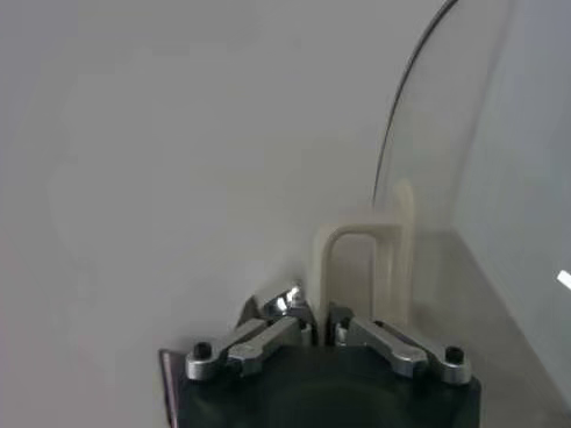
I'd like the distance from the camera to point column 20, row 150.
550 mm.
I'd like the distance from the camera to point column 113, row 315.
699 mm.
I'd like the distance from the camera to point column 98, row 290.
665 mm.
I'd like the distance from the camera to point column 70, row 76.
494 mm.
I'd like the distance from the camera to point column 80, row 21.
460 mm.
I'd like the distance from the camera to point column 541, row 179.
360 mm.
